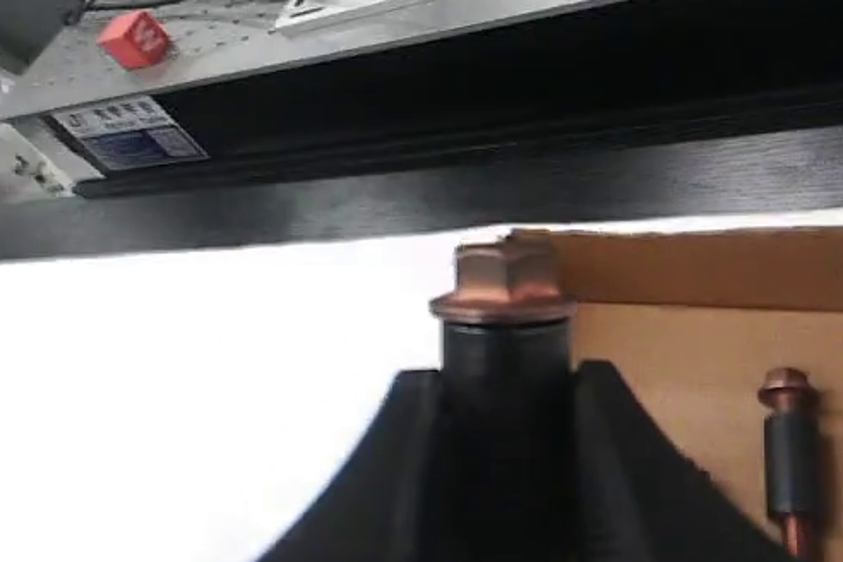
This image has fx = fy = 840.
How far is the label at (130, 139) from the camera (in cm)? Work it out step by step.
True size ≈ 4.2 cm
Edge pixels: (125, 99), (135, 169)
Size in the image = √((135 − 125)² + (169 − 99)²) = 71 px
Depth = focal length × true size / size in the image = 840 × 4.2 / 71 = 49.7 cm
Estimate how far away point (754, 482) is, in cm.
26.3
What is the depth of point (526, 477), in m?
0.107
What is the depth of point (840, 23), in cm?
36.6
